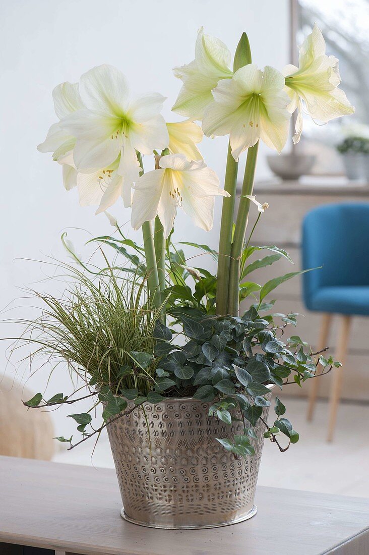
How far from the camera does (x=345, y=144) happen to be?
636 cm

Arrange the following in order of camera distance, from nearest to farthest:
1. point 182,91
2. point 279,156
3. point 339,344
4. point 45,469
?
point 182,91
point 45,469
point 339,344
point 279,156

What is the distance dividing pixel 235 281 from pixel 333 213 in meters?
4.24

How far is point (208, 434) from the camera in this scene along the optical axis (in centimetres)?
138

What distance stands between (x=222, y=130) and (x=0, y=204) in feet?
8.58

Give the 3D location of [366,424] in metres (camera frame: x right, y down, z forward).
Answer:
(0.77, 0.62, 5.40)

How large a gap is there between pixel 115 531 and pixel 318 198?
4.74 m

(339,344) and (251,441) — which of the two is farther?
(339,344)

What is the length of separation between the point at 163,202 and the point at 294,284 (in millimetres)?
4837

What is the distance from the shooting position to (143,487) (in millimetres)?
1421

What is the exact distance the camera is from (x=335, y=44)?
686 centimetres

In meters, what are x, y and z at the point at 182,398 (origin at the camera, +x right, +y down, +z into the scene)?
(0.00, 0.13, 1.37)

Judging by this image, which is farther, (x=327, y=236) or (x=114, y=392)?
(x=327, y=236)

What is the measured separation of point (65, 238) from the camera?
4340 mm

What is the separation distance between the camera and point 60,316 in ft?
4.90

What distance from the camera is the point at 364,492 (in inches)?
157

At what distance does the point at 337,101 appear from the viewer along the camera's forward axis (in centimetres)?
136

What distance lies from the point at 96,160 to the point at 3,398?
119cm

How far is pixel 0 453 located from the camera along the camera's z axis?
2411 mm

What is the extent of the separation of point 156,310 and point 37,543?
0.30 meters

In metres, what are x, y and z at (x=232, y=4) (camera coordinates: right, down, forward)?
(0.23, -1.29, 6.00)

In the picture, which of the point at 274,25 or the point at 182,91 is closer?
the point at 182,91

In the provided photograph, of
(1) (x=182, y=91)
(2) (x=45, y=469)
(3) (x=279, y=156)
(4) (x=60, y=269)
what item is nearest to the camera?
(1) (x=182, y=91)
